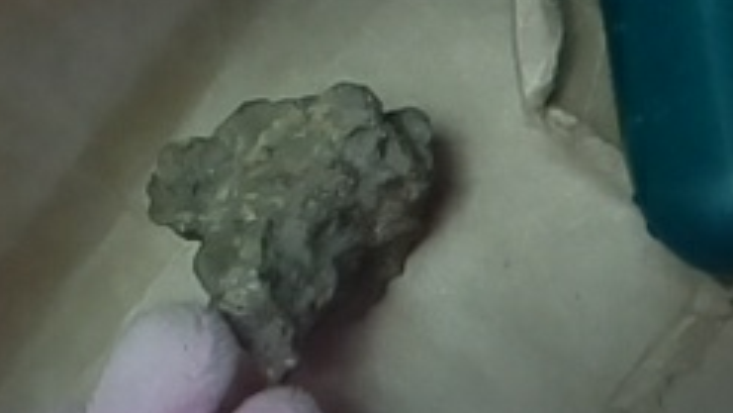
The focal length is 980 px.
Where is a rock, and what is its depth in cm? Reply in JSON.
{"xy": [307, 200], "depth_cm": 11.9}
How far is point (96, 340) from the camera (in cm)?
15.2
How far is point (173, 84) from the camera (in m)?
0.149
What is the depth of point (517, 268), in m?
0.141
